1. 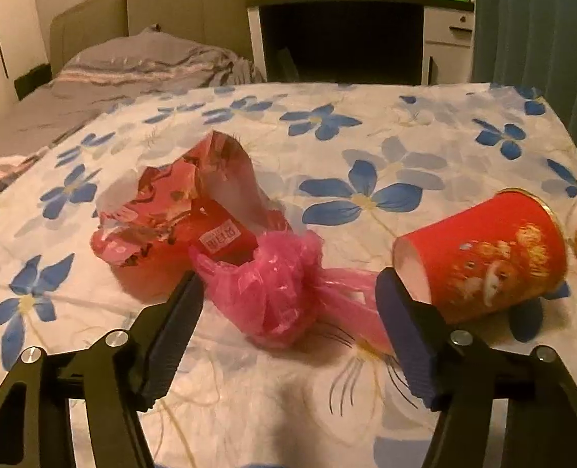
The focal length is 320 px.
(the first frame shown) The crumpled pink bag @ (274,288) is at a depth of 14.0cm.
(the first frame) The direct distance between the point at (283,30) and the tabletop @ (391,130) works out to 127.2cm.
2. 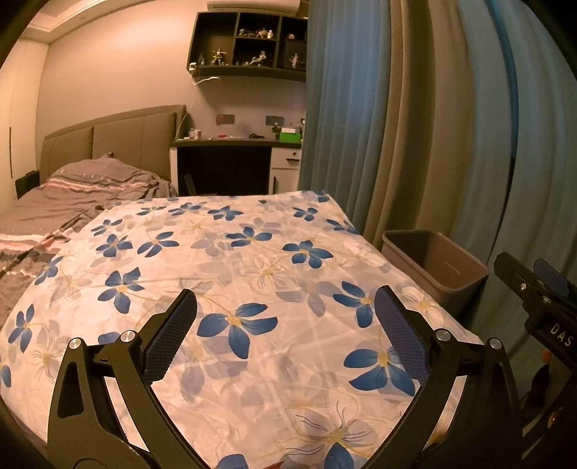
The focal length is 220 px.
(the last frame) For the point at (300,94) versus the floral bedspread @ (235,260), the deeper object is the point at (300,94).
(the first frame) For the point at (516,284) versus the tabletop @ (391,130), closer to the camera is the point at (516,284).
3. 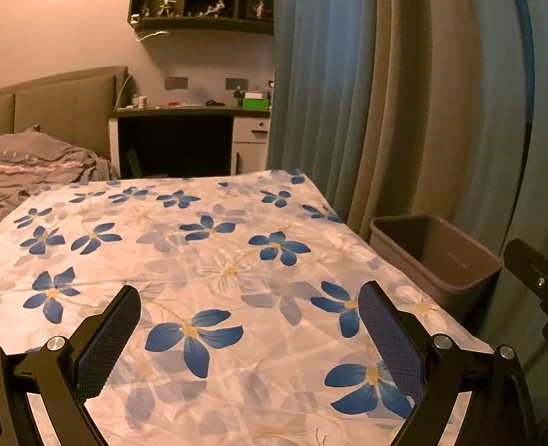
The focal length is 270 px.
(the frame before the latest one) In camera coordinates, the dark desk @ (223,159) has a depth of 160.6cm.
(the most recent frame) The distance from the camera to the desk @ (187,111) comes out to 133.1cm.
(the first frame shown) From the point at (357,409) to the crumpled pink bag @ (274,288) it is 7.3cm.
